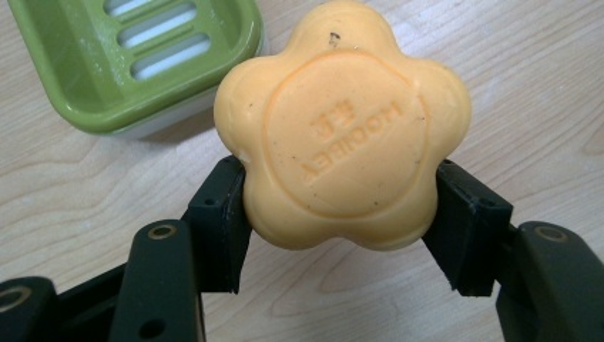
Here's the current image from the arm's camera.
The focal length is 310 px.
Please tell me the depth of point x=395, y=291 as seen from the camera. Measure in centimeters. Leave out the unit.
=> 15.5
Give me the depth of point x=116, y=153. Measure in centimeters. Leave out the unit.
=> 16.1
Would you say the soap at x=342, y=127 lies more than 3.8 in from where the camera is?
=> No
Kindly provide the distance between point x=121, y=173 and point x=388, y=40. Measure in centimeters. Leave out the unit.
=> 15.0
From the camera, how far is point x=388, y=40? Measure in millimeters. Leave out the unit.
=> 65
